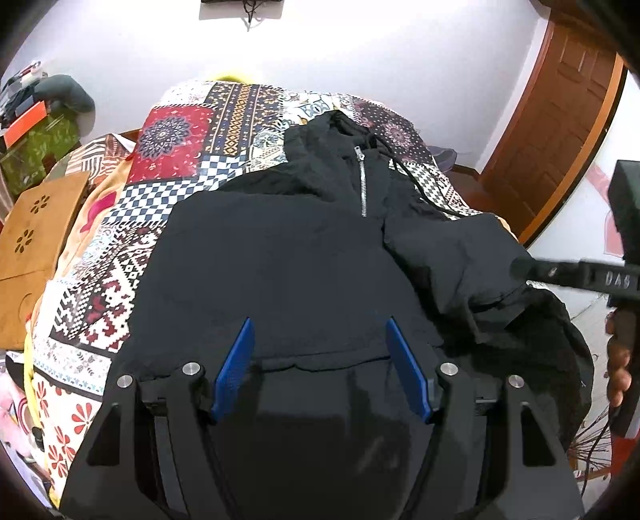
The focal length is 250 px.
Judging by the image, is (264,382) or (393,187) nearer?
(264,382)

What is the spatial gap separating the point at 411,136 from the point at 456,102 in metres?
1.21

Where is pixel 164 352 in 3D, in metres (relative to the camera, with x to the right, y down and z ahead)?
(-0.120, 0.072, 0.151)

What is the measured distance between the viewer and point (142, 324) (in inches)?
6.33

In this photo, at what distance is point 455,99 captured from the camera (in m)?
1.26

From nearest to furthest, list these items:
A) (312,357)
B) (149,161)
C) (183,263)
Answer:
(312,357)
(183,263)
(149,161)

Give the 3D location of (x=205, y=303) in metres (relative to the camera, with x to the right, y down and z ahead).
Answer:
(-0.096, 0.038, 0.188)

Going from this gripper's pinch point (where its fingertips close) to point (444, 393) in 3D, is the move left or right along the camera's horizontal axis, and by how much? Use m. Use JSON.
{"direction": "right", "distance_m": 0.041}

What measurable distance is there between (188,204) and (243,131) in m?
0.23

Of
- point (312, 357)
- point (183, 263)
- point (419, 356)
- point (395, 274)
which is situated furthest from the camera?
point (395, 274)

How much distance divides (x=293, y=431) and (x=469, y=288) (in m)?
0.20

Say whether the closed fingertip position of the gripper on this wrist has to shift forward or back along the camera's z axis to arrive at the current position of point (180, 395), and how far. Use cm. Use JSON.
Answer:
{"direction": "back", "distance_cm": 7.3}

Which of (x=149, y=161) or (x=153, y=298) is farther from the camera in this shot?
(x=149, y=161)

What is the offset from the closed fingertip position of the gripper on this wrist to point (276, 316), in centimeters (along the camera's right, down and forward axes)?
(-3.6, 1.4, 6.8)

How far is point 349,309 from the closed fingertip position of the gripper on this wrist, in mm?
97

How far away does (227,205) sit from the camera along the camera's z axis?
265mm

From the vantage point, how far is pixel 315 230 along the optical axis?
0.27 metres

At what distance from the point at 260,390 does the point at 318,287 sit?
110mm

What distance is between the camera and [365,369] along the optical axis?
0.598 ft

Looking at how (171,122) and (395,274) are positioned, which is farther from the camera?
(171,122)

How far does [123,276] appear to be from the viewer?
200mm

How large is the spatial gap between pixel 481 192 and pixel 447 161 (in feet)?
2.13

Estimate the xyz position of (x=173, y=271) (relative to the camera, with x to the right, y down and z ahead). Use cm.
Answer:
(-13.6, 1.2, 20.0)

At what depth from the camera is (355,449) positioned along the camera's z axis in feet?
0.44

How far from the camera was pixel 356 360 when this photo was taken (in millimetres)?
187

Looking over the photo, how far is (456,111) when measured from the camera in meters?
1.34

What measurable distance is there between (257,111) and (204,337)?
484 millimetres
